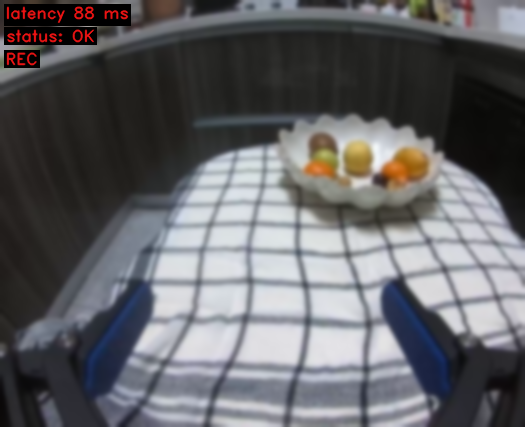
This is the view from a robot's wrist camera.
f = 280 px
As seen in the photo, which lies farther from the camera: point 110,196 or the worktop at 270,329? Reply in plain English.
Point 110,196 lies farther out.
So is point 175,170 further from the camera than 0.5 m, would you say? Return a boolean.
True
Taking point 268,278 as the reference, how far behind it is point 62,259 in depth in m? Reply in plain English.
Around 0.469 m, I think.
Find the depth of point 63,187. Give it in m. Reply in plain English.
It's 0.778 m away.
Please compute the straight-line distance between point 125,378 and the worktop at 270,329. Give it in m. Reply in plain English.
It's about 0.146 m.
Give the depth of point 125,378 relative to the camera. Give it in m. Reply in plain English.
The camera is 0.197 m from point 125,378.
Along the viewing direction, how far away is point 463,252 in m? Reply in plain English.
0.298 m.
